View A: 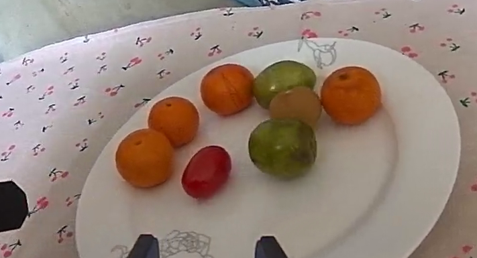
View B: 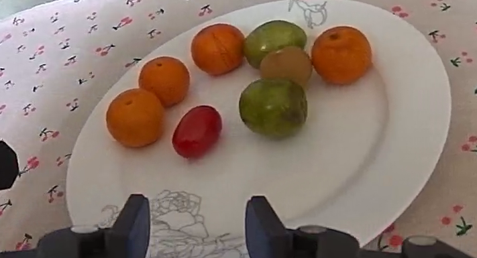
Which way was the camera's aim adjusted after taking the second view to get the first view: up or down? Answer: Up.
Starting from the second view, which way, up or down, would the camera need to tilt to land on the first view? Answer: Up.
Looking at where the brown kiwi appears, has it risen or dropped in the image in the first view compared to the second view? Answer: Dropped.
